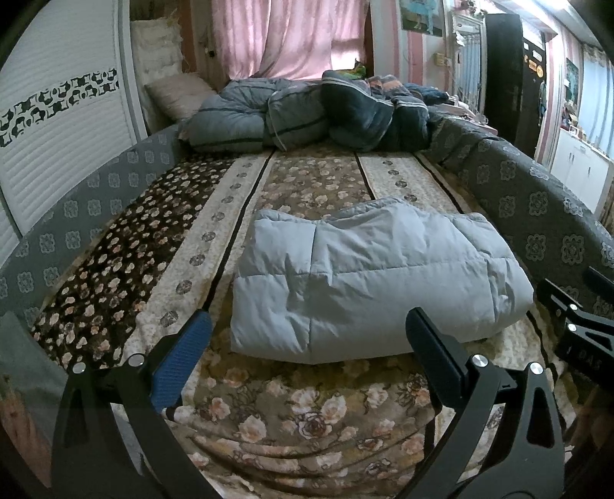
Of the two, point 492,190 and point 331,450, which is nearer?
point 331,450

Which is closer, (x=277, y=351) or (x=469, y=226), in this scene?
(x=277, y=351)

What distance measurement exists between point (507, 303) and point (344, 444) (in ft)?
1.207

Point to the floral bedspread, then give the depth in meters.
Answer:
(307, 403), 0.307 meters

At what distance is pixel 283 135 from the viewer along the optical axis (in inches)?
43.98

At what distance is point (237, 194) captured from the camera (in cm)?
83.2

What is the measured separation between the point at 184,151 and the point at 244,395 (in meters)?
1.360

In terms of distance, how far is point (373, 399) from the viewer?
30.3cm

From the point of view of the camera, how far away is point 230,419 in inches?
11.25

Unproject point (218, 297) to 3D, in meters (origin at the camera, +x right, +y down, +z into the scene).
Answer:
(-0.189, 0.104, 0.483)

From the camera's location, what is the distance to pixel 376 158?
1.011m

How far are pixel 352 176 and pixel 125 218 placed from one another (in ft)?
3.037

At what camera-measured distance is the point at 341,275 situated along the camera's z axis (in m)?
0.339

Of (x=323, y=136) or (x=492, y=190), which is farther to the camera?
(x=323, y=136)

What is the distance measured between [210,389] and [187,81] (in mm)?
1999

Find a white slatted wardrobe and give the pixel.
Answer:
(57, 134)

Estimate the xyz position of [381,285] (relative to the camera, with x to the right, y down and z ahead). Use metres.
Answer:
(0.104, 0.051, 0.322)

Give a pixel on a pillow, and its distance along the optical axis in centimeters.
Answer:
(176, 92), 125.9 centimeters

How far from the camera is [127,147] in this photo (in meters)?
1.012

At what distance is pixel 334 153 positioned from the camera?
1067mm

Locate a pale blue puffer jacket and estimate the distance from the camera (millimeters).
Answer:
(368, 280), 328 millimeters
